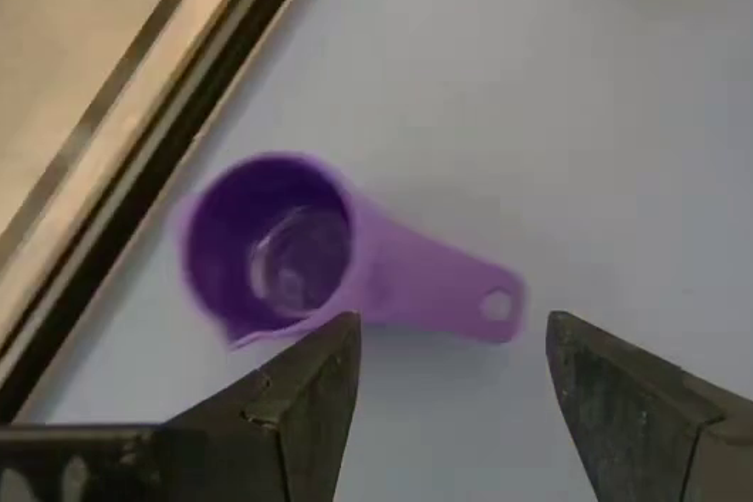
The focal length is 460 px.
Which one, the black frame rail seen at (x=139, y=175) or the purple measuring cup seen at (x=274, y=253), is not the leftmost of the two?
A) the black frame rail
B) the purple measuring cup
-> B)
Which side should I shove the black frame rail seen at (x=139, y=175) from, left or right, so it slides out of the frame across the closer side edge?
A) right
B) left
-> A)
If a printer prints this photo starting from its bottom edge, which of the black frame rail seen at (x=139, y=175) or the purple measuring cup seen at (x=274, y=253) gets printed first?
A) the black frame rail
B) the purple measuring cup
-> B)
